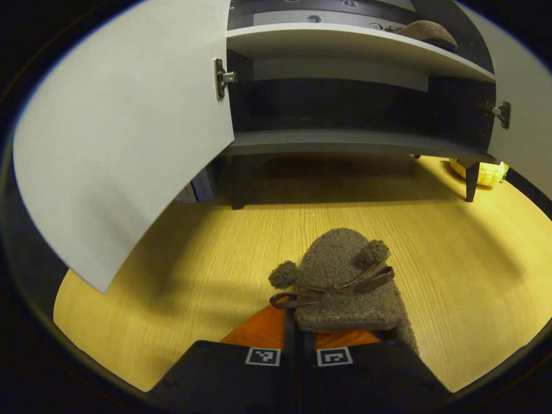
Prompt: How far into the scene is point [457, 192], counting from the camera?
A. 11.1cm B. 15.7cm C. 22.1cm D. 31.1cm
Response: D

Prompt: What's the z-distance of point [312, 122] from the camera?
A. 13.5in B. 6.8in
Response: A

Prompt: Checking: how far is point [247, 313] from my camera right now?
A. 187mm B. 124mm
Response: A

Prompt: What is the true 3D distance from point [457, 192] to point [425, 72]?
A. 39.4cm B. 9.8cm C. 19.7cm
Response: A

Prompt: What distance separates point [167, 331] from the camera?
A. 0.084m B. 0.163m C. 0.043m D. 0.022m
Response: B

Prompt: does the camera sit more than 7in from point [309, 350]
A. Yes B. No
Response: B

